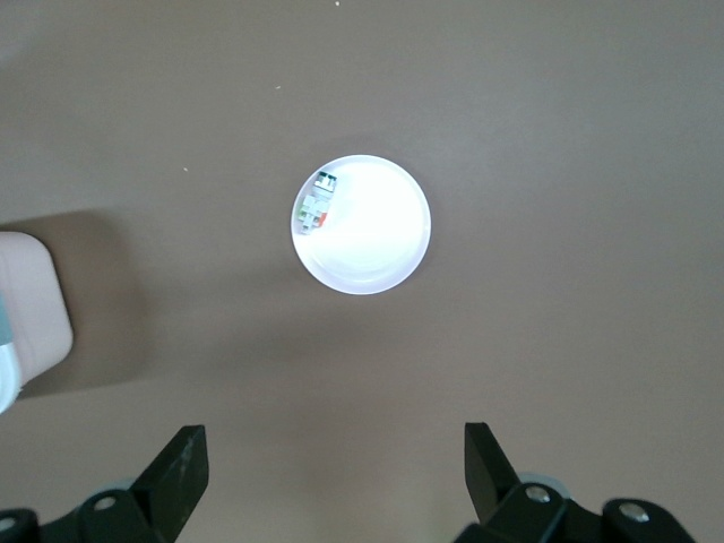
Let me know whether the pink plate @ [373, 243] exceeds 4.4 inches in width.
yes
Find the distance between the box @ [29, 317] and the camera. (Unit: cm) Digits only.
55
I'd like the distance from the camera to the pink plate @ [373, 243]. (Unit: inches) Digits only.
24
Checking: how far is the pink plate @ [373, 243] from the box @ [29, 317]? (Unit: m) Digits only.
0.45
